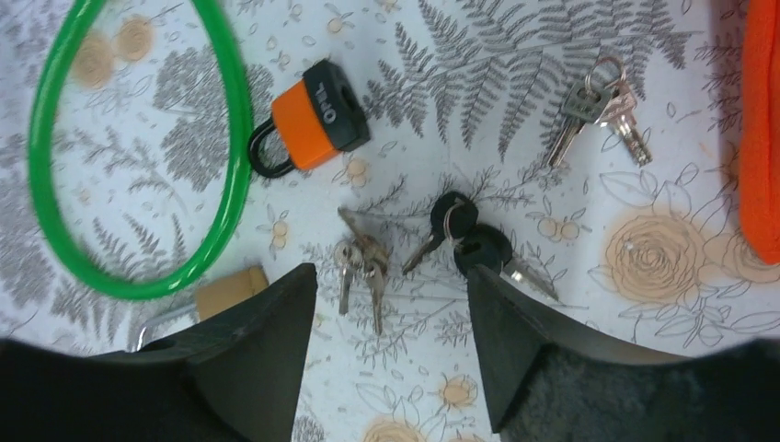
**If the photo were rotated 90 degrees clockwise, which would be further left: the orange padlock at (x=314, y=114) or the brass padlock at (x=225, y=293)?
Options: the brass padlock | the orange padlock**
the brass padlock

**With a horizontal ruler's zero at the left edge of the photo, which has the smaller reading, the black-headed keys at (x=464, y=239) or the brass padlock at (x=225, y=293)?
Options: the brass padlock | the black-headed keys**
the brass padlock

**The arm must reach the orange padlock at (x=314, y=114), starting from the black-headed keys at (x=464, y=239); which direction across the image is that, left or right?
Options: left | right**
left

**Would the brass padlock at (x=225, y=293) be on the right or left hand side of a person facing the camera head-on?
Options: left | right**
right

